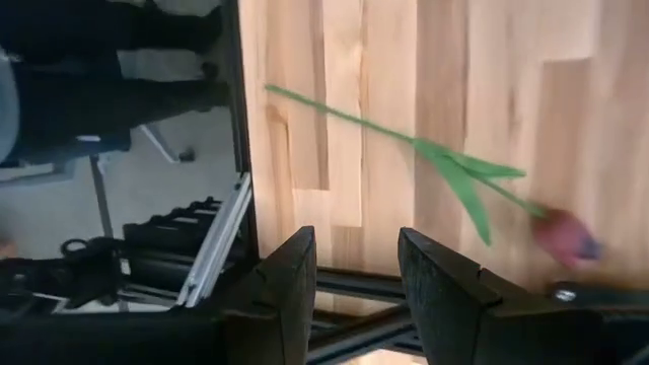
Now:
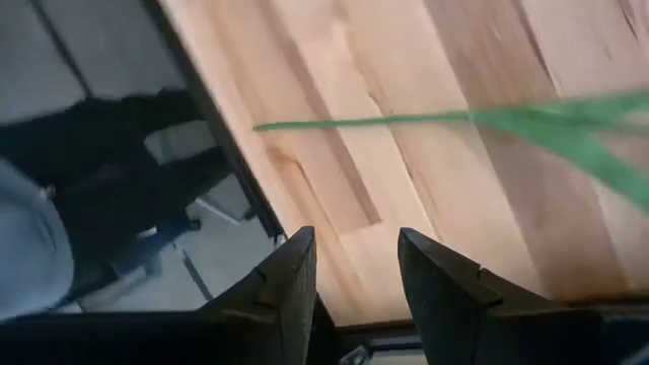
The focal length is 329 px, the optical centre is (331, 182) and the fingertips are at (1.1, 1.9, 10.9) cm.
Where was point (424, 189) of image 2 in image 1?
[366, 178]
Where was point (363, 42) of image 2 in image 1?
[369, 66]
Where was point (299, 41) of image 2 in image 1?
[326, 38]
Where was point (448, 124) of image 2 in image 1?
[398, 141]
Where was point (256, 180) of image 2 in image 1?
[246, 125]
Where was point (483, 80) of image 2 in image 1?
[429, 123]
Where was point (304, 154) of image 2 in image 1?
[294, 122]
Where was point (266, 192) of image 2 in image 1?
[250, 136]
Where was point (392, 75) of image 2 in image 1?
[378, 96]
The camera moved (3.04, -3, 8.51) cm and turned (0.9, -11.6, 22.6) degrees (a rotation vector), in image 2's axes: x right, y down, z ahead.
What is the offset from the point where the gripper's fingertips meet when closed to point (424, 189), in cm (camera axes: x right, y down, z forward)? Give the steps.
Same point in image 1: (366, 178)
Lens distortion: small
Corrected for the turn = (366, 178) rotated by (-0.9, 11.6, -22.6) degrees = (431, 156)
Disparity in y = 156 - 189 = -33 px
Pixels from centre = 156 - 182 = -26 px
Depth = (focal length * move down - pixels from centre * move ahead) / disparity = (329 * (-3) - (-26) * 8.51) / (-33) = (-987 - (-221.26)) / (-33) = -765.74 / (-33) = 23.2 cm
Right of the camera = (x - centre x) * depth / focal length = (424 - 331) * 23.2 / 329 = 6.6 cm
Down from the camera = (y - centre y) * depth / focal length = (189 - 182) * 23.2 / 329 = 0.5 cm
From the fingertips = (right, down, depth) - fingertips = (6.6, 0.5, 23.2) - (1.1, 1.9, 10.9) = (5.5, -1.4, 12.3) cm
Would the fingertips close on that exact spot? no
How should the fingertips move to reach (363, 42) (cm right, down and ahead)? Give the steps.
Same point in image 1: (369, 66)
Lens distortion: small
Corrected for the turn = (369, 66) rotated by (-0.9, 11.6, -22.6) degrees = (388, 49)
Disparity in x = 388 - 363 = 25 px
Pixels from centre = 388 - 331 = 57 px
Depth = (focal length * move right - pixels from centre * move ahead) / disparity = (329 * 3.04 - 57 * 8.51) / 25 = (1000.16 - 485.07) / 25 = 515.09 / 25 = 20.6 cm
Right of the camera = (x - centre x) * depth / focal length = (363 - 331) * 20.6 / 329 = 2.0 cm
Down from the camera = (y - centre y) * depth / focal length = (42 - 182) * 20.6 / 329 = -8.8 cm
From the fingertips = (right, down, depth) - fingertips = (2.0, -8.8, 20.6) - (1.1, 1.9, 10.9) = (0.9, -10.7, 9.7) cm
Would the fingertips close on that exact spot? no
